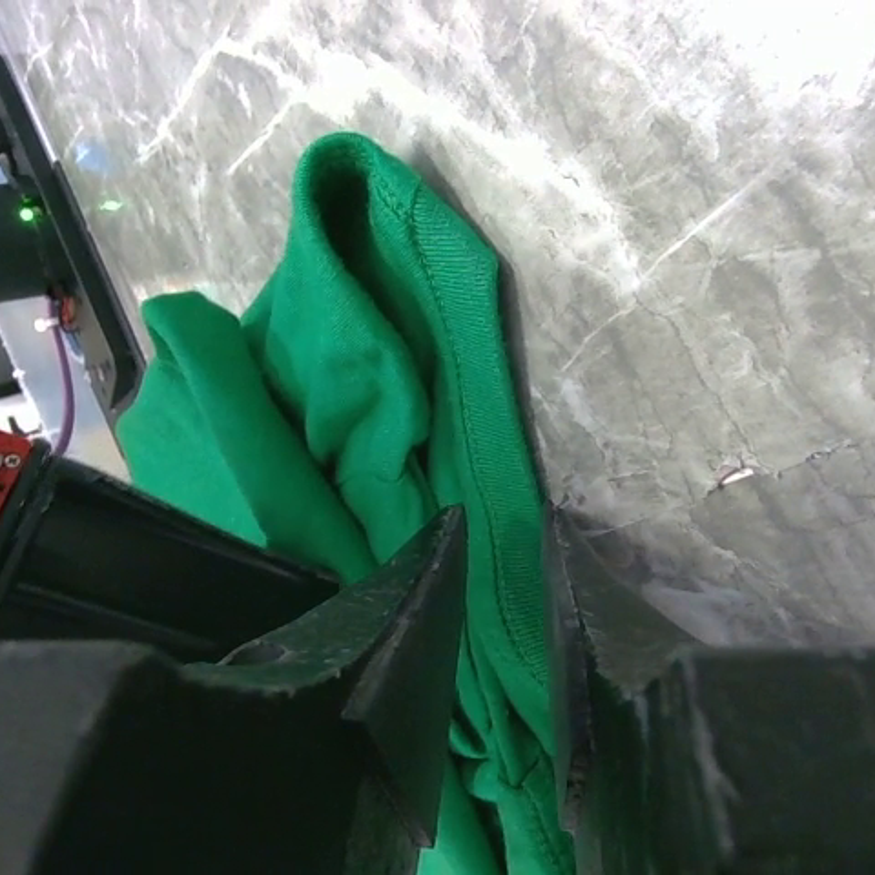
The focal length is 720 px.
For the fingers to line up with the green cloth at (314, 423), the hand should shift 4.9 centimetres left.
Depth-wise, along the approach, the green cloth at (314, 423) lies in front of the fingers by 3.6 centimetres.
